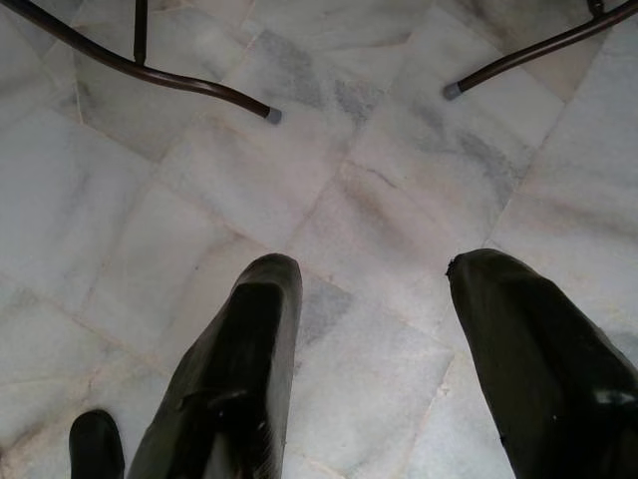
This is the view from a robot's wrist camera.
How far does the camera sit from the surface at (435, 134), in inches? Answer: 27.5 inches
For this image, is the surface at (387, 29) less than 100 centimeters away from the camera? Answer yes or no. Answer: yes
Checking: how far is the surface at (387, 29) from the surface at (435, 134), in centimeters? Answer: 23.2 centimeters
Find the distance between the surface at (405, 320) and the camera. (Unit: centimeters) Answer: 62.8 centimeters
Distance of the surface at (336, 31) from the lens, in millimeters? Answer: 752 millimeters
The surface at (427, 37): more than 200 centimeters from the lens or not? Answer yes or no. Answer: no
